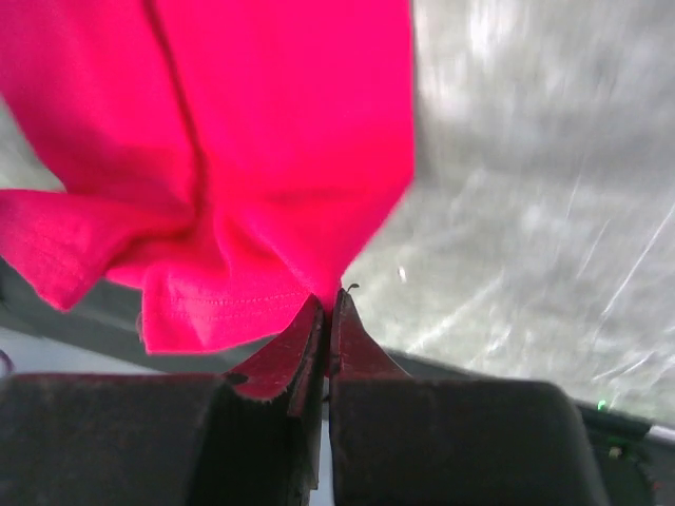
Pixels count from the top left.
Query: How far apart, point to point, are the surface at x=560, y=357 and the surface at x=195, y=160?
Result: 0.246 m
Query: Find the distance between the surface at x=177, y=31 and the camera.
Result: 0.185 m
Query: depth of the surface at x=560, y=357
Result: 0.258 m
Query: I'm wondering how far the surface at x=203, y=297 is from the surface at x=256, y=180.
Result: 0.065 m
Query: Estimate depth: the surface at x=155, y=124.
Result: 0.212 m
